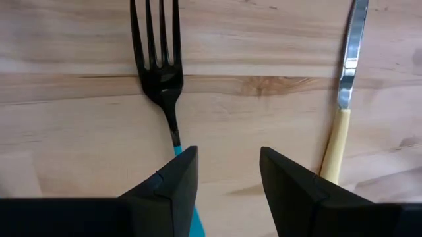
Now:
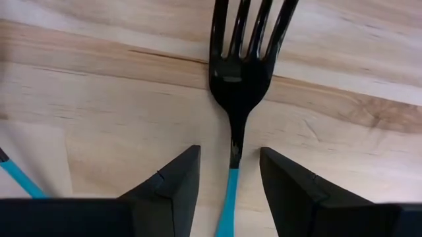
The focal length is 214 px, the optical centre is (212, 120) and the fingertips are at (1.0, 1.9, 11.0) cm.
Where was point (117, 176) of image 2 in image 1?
[85, 182]
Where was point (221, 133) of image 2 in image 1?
[161, 124]
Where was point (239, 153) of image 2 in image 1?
[176, 135]
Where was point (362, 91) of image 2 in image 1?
[243, 73]
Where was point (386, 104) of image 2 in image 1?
[261, 79]
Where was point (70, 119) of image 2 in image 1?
[36, 142]
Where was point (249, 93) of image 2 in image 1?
[171, 90]
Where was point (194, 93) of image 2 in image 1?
[134, 99]
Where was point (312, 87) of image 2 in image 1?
[211, 77]
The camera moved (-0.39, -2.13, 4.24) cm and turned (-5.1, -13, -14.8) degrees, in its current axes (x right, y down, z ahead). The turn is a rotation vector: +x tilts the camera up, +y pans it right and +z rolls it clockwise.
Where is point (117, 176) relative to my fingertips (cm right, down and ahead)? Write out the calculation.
Match in image 1: (85, 182)
Lens distortion: small
With the camera's turn undone = (85, 182) rotated by (5.1, 13, 14.8) degrees = (137, 132)
Disparity in y = 132 - 176 = -44 px
Pixels from centre = 132 - 120 = 12 px
Depth = (focal length * move down - pixels from centre * move ahead) / disparity = (214 * (-2.13) - 12 * 4.24) / (-44) = (-455.82 - 50.88) / (-44) = -506.7 / (-44) = 11.5 cm
Right of the camera = (x - centre x) * depth / focal length = (117 - 212) * 11.5 / 214 = -5.1 cm
Down from the camera = (y - centre y) * depth / focal length = (176 - 120) * 11.5 / 214 = 3.0 cm
From the fingertips = (right, down, depth) - fingertips = (-5.1, 3.0, 11.5) - (1.0, 1.9, 11.0) = (-6.1, 1.1, 0.5) cm
Is that point where the fingertips would close? no
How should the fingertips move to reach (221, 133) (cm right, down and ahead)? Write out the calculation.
Match in image 1: (161, 124)
Lens distortion: small
With the camera's turn undone = (161, 124) rotated by (5.1, 13, 14.8) degrees = (213, 98)
Disparity in y = 98 - 133 = -35 px
Pixels from centre = 98 - 120 = -22 px
Depth = (focal length * move down - pixels from centre * move ahead) / disparity = (214 * (-2.13) - (-22) * 4.24) / (-35) = (-455.82 - (-93.28)) / (-35) = -362.54 / (-35) = 10.4 cm
Right of the camera = (x - centre x) * depth / focal length = (221 - 212) * 10.4 / 214 = 0.4 cm
Down from the camera = (y - centre y) * depth / focal length = (133 - 120) * 10.4 / 214 = 0.6 cm
From the fingertips = (right, down, depth) - fingertips = (0.4, 0.6, 10.4) - (1.0, 1.9, 11.0) = (-0.6, -1.3, -0.6) cm
Is that point where the fingertips would close? maybe
